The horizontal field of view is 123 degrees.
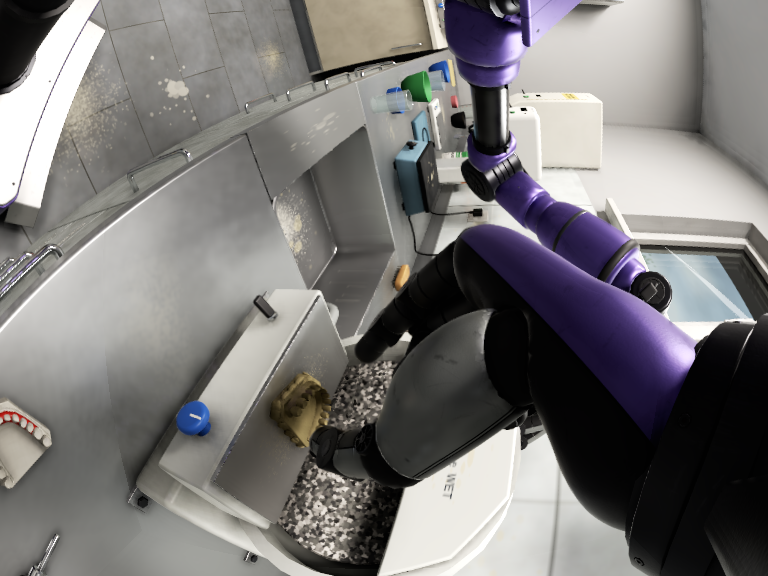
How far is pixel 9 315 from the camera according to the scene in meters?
0.171

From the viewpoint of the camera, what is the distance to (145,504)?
0.880ft

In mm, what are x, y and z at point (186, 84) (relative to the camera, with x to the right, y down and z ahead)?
(-853, -879, 1210)

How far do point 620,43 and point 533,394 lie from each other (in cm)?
299.2

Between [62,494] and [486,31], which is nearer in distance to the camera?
[62,494]

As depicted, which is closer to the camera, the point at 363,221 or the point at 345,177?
the point at 345,177

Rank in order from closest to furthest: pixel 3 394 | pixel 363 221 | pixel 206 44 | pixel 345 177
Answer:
pixel 3 394 → pixel 345 177 → pixel 363 221 → pixel 206 44

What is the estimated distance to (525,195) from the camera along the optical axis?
70.0 centimetres

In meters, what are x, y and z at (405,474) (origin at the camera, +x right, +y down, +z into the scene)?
(0.010, 0.085, 0.148)

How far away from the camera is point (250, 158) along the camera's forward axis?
0.453 metres

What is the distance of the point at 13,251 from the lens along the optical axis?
0.638 metres

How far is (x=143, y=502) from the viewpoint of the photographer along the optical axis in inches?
10.49

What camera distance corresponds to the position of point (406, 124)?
3.759 feet

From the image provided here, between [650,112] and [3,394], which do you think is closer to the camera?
[3,394]

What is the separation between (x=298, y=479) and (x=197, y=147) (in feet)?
2.561

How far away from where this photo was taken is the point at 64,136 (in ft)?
2.470

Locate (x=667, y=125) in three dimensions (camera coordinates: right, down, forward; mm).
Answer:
(2255, -1293, 2013)

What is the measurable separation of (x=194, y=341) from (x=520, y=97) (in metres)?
1.835

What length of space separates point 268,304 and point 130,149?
1169 mm

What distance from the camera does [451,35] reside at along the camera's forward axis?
44.0cm

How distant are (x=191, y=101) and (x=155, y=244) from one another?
1350 millimetres

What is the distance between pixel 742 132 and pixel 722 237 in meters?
1.176

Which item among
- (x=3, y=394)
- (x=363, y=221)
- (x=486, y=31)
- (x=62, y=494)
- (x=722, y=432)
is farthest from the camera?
(x=363, y=221)
